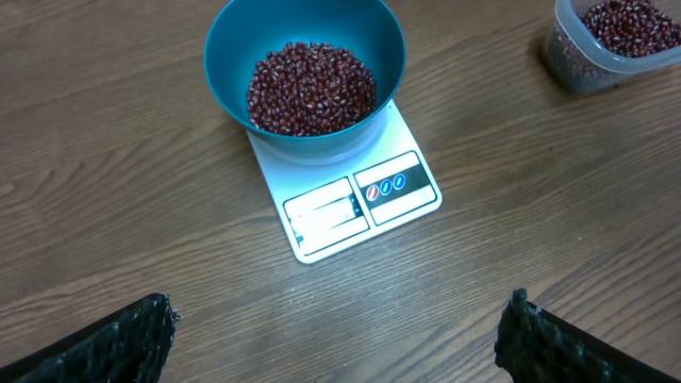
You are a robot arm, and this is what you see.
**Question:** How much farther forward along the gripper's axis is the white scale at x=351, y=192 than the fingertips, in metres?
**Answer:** The white scale at x=351, y=192: 0.227 metres.

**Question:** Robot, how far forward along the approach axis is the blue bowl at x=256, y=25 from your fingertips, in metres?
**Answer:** 0.291 metres more.

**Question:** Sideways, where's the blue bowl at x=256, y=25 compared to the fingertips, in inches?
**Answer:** 3.1 inches left or so.

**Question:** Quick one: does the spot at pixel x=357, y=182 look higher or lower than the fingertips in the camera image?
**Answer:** The spot at pixel x=357, y=182 is higher in the camera image.

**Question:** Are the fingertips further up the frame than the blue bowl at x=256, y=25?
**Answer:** No.

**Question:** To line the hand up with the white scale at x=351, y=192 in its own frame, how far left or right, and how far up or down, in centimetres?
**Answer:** It's 1.0 centimetres right and 7.3 centimetres down in the gripper's frame.

